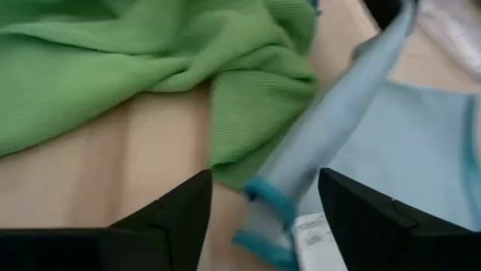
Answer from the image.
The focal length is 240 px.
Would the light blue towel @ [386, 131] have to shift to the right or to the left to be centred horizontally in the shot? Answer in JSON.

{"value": "left"}

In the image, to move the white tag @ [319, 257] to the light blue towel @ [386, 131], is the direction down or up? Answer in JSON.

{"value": "up"}

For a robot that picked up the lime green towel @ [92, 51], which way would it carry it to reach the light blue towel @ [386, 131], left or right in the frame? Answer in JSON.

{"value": "right"}

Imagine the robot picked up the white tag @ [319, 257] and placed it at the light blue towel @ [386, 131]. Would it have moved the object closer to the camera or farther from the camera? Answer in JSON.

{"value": "farther"}

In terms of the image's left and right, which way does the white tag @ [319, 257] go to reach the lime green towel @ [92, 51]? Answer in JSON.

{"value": "left"}

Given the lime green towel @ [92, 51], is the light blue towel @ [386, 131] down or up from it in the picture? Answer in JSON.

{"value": "down"}

